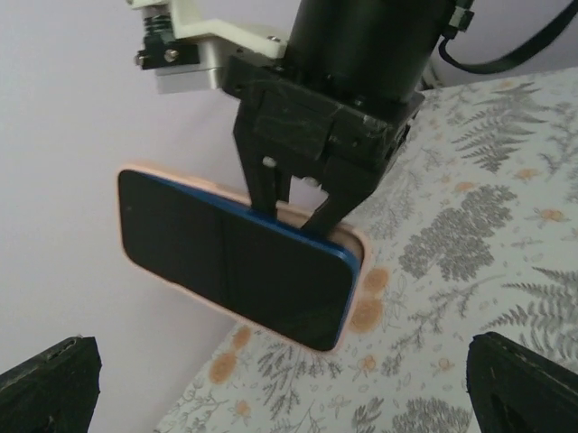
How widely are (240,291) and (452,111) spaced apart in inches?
17.53

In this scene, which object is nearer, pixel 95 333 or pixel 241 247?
pixel 241 247

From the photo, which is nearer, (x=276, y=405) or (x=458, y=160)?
(x=276, y=405)

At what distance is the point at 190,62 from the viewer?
17.6cm

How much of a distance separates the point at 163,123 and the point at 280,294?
0.918ft

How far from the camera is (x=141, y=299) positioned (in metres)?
0.422

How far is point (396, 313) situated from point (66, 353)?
1.079ft

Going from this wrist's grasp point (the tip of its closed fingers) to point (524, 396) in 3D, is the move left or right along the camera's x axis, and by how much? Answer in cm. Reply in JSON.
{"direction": "right", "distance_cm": 4.6}

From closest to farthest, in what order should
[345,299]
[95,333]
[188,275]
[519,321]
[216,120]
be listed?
[345,299]
[188,275]
[519,321]
[95,333]
[216,120]

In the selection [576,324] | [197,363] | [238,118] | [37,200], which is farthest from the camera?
[197,363]

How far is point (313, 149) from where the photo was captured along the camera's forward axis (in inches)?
5.40

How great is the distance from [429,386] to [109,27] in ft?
1.397

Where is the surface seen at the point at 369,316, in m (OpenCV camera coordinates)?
(0.078, 0.097, 0.383)

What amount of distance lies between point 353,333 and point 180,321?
20.4 cm

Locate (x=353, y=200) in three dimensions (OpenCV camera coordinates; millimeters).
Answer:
(26, -6, 161)

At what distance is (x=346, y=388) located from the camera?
0.344m

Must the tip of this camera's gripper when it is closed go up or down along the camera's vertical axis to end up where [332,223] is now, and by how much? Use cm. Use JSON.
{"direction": "up", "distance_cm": 3.1}

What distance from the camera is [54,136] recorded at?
0.351 m

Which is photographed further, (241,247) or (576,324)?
(576,324)

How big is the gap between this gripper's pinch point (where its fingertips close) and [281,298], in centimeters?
10.9

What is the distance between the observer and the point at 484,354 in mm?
88

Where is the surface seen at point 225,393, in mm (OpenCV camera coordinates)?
(-69, 192, 419)

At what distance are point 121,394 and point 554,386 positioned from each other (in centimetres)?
45.6

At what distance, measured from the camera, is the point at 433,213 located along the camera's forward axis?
1.408ft

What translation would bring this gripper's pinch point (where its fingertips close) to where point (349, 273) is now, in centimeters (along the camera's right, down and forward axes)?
(3.0, -0.8, 8.6)

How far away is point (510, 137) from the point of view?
43.9cm

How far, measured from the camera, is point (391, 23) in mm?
133
